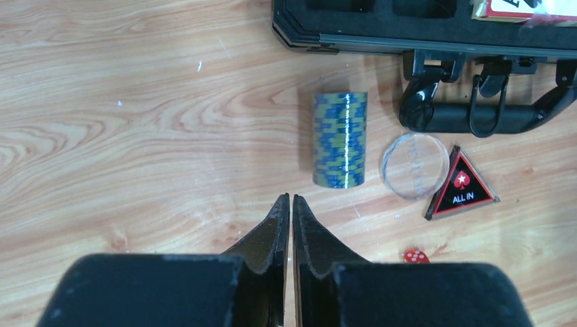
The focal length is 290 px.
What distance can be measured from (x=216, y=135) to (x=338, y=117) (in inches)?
3.74

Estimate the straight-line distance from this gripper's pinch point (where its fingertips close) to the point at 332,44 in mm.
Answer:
99

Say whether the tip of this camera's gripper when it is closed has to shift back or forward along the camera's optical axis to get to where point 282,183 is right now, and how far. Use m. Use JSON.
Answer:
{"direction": "forward", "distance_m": 0.094}

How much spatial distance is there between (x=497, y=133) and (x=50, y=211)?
37.5 centimetres

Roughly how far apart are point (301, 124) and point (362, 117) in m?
0.051

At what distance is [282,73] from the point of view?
0.223 metres

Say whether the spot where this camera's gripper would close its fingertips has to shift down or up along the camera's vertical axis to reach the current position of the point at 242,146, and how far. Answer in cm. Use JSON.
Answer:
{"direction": "up", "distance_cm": 3.3}

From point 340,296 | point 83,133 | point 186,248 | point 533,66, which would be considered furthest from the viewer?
point 186,248

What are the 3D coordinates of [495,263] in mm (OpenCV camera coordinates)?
(202, 97, 291)

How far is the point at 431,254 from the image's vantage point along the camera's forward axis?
0.279m

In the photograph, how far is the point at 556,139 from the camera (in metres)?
0.268

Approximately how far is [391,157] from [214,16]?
0.572 feet

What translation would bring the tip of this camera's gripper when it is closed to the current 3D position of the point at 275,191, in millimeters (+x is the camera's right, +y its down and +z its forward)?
(-14, 3, 95)

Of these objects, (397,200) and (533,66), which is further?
(397,200)

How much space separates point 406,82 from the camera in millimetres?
237

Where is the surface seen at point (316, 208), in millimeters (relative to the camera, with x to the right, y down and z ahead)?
(19, 36, 253)

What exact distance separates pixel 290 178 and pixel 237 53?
0.104 m

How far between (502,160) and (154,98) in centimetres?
30.1

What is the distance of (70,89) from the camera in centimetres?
20.7

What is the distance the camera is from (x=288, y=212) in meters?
0.118

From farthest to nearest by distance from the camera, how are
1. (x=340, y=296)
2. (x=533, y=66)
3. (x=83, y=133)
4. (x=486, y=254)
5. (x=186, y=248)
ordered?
(x=486, y=254), (x=186, y=248), (x=83, y=133), (x=533, y=66), (x=340, y=296)

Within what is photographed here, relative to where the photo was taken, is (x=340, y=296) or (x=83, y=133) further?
(x=83, y=133)

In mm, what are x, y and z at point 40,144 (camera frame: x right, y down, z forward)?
(-185, -16, 212)

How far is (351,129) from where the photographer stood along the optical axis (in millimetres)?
201

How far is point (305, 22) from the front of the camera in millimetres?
169

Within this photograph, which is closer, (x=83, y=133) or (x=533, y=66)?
(x=533, y=66)

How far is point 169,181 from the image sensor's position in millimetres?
231
